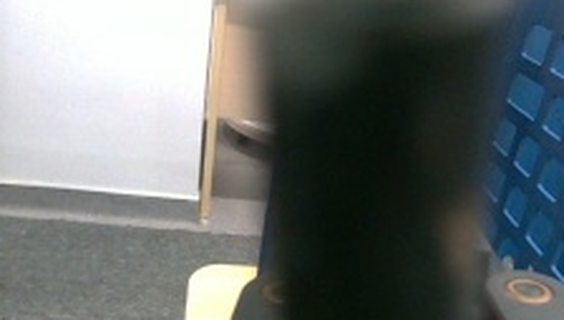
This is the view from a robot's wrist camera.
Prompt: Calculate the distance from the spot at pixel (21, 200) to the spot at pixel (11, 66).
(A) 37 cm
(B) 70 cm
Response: A

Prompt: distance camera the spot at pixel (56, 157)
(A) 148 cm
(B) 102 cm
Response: A

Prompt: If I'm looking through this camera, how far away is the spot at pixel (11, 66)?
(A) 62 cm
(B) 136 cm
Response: B

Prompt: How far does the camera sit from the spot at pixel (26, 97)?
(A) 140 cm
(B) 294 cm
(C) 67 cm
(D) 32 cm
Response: A

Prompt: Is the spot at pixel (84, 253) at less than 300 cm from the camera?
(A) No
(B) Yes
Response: B

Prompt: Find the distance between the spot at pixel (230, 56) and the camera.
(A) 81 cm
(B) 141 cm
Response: B

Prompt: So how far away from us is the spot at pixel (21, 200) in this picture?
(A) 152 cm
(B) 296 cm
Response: A

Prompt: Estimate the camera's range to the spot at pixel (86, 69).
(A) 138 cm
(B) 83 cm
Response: A

